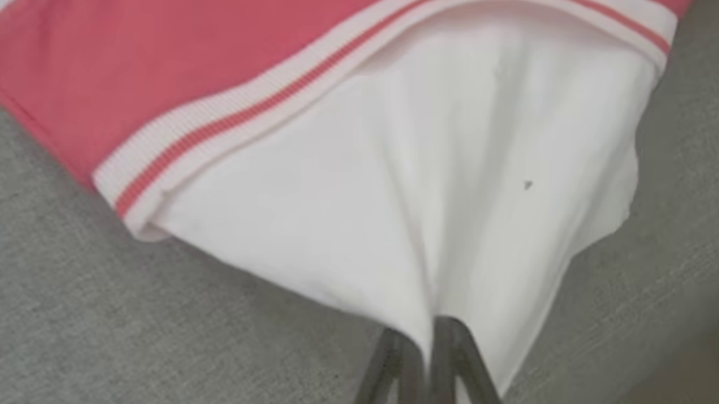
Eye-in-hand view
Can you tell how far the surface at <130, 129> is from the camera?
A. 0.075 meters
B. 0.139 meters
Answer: B
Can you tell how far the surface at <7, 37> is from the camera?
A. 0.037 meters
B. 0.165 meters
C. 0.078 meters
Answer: B
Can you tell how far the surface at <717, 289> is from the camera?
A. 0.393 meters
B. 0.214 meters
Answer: B
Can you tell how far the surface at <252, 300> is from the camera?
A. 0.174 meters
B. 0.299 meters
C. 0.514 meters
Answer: A
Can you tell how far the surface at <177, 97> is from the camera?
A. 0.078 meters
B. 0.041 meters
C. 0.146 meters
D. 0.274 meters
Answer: C
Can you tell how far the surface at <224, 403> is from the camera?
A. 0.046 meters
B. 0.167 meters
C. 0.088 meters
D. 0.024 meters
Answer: B
